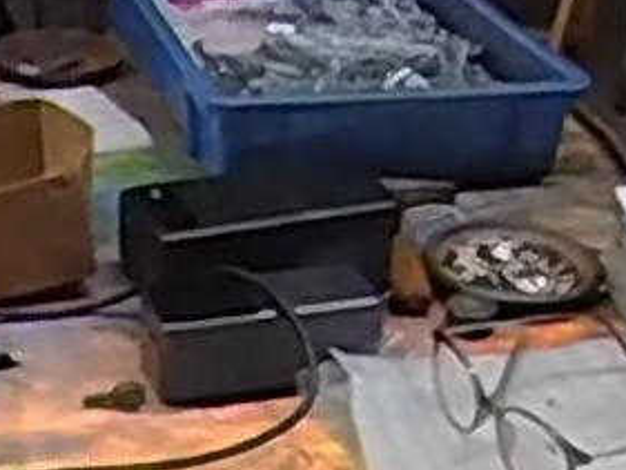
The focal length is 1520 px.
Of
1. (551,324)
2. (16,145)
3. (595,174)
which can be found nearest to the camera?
(551,324)

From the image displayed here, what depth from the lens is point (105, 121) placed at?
1.139 meters

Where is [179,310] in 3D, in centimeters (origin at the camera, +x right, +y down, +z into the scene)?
(-7.2, 4.1, 82.1)

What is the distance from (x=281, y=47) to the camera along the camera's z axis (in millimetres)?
1198

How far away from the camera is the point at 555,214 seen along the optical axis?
1011mm

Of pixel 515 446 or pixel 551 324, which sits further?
pixel 551 324

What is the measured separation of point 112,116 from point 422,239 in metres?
0.299

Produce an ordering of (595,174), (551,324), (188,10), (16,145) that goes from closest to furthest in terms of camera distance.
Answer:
(551,324)
(16,145)
(595,174)
(188,10)

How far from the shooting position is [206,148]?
3.380 feet

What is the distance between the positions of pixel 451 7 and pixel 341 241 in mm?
398

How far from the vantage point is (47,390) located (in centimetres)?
79.7

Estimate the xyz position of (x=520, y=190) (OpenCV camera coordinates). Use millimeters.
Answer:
(141, -30, 1042)

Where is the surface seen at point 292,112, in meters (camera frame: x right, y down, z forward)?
(-0.013, -0.079, 0.977)

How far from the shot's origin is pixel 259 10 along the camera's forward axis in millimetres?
1293

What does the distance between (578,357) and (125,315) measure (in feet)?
0.838

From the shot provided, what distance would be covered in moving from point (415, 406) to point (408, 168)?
271mm

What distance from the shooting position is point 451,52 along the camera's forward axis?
114.0cm

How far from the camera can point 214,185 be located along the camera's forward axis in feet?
3.372

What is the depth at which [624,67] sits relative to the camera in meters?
2.418

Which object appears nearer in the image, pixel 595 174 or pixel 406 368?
pixel 406 368

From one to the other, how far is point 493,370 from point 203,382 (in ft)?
0.562

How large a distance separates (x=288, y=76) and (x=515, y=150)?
18.0 cm

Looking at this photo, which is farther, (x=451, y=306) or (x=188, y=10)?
(x=188, y=10)
